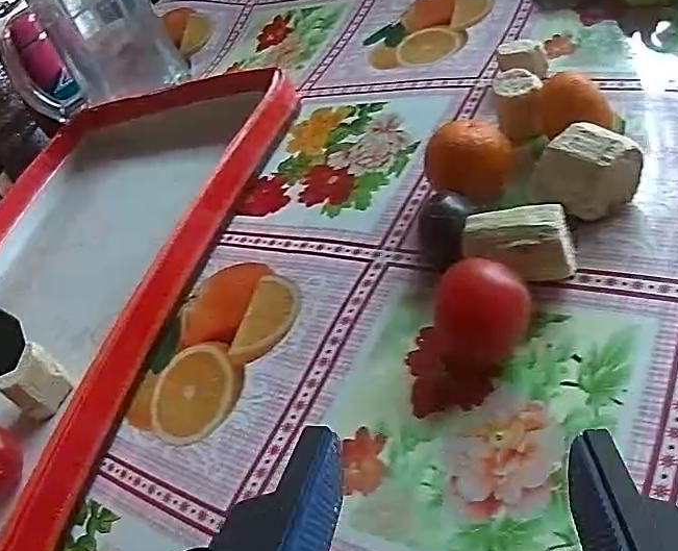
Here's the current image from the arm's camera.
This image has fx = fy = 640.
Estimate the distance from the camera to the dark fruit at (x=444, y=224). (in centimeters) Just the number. 22.9
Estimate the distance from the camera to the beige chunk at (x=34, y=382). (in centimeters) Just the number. 26.2
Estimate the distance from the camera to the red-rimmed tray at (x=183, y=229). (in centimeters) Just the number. 28.0
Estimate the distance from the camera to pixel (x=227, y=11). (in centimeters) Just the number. 51.1
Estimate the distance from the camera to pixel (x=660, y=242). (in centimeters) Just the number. 20.8
